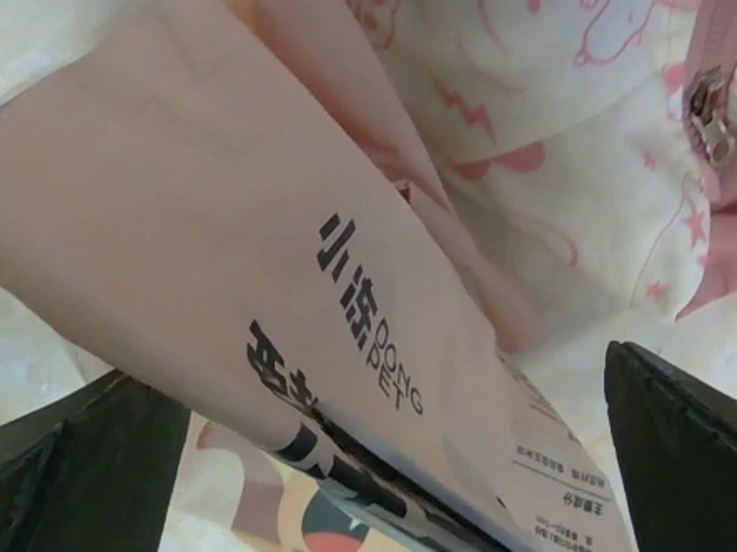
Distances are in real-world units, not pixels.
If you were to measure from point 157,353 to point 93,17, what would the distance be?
168 mm

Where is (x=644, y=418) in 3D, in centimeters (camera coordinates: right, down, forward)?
(4.8, 2.5, 12.4)

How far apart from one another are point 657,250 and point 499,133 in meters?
0.059

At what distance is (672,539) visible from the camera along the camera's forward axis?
11.2cm

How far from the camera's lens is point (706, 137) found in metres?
0.221

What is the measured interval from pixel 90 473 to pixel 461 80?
135mm

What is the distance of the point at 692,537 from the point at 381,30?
15.0 centimetres

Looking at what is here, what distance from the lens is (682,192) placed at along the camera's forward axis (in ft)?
0.671

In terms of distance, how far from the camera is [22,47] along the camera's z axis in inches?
8.55

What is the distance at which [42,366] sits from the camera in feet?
0.872

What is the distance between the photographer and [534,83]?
0.183 m

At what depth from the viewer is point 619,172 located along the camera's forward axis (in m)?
0.198

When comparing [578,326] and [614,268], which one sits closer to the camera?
[614,268]

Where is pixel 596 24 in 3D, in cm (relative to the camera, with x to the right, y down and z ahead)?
(5.7, -6.3, 17.5)

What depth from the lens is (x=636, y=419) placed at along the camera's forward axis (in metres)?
0.128

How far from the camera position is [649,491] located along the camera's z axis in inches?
4.80

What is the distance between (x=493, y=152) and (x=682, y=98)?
0.061 meters

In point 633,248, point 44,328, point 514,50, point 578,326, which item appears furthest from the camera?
point 578,326

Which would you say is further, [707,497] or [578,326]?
[578,326]

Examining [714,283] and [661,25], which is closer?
[661,25]

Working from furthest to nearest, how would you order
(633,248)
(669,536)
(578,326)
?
(578,326) > (633,248) > (669,536)

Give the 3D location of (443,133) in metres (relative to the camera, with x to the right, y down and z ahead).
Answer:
(0.022, -0.042, 0.210)

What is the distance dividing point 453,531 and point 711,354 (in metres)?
0.271
